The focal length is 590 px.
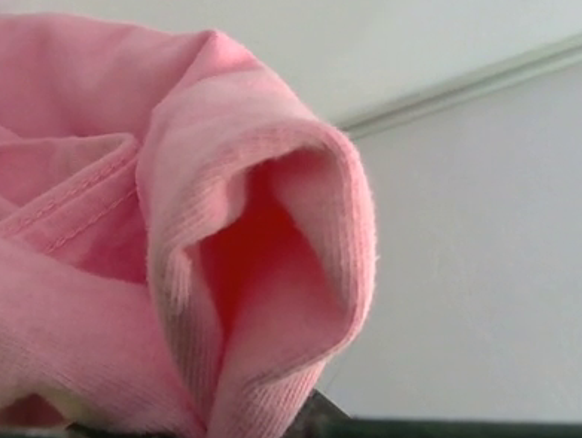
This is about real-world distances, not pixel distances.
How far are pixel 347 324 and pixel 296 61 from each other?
389 millimetres

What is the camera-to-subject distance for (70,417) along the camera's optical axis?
3.08 inches

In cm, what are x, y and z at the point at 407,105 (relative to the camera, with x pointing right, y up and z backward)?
(15.5, 15.3, -82.0)

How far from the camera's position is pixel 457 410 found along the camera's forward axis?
0.859 m

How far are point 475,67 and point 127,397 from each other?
2.477ft

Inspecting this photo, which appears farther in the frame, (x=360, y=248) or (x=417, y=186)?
(x=417, y=186)

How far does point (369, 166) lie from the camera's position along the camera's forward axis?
2.820ft

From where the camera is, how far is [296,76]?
0.492 metres

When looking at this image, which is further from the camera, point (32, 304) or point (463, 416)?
point (463, 416)

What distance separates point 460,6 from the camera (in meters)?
0.444

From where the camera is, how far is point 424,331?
0.862m

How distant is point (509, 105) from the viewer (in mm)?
801

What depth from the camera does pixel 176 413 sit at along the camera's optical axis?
0.077 metres

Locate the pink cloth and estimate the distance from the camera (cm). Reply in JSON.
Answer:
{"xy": [67, 291], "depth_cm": 8.7}

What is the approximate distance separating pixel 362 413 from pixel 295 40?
2.181 feet

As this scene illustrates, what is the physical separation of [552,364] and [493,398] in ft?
0.304

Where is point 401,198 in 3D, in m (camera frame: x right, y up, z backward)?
(0.154, 0.028, -0.853)

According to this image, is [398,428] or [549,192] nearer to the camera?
[398,428]
